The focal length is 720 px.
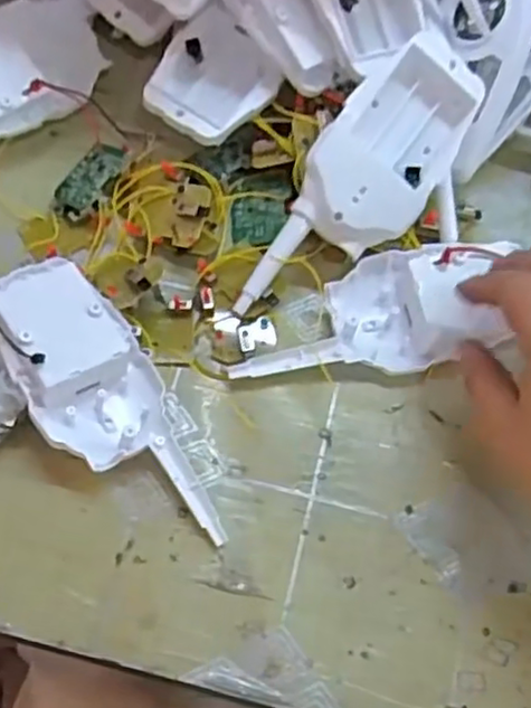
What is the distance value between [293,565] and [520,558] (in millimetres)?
112

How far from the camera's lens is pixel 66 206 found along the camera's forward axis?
0.415 meters

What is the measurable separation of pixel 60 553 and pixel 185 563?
0.060 meters

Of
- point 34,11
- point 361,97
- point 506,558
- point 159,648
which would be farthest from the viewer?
point 34,11

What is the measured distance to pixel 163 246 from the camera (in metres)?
0.406

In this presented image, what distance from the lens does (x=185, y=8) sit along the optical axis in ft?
1.332

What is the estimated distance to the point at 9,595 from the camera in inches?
12.56

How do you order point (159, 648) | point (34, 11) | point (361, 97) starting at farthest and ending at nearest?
point (34, 11) > point (361, 97) > point (159, 648)

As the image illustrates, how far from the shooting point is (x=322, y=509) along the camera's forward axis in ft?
1.154

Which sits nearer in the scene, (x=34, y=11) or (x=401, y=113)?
(x=401, y=113)

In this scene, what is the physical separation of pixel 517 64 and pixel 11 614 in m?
0.383

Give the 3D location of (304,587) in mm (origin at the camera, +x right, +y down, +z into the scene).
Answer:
(18, 112, 333)

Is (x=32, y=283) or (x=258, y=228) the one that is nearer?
(x=32, y=283)

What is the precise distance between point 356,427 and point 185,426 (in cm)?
8.8

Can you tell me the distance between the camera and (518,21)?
412mm

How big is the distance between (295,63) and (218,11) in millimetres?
56

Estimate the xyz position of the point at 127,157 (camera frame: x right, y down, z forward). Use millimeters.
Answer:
(-76, -105, 414)

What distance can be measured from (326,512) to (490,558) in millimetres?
83

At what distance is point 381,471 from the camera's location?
36.3cm

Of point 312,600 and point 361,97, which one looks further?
point 361,97

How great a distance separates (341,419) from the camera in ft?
1.231

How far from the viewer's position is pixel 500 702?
0.313 m

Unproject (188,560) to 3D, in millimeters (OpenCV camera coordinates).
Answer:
(-37, 100, 334)
